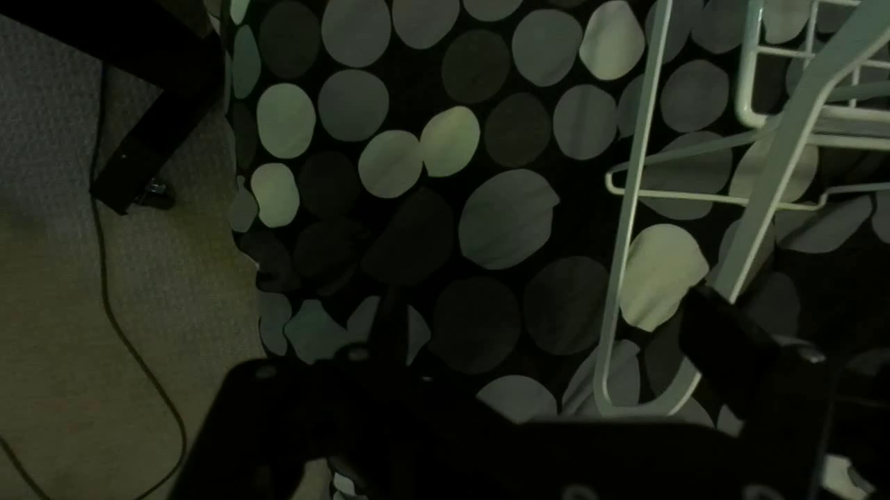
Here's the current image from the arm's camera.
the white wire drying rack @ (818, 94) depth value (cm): 17.6
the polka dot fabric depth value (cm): 39.0
